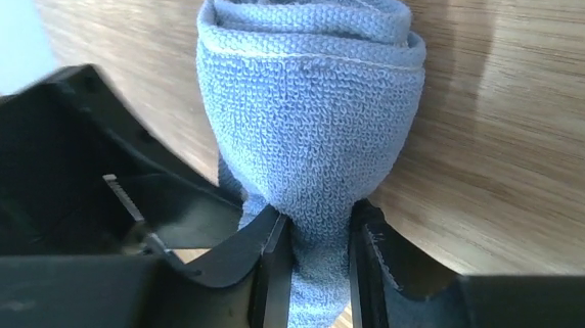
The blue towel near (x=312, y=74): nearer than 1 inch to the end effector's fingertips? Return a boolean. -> false
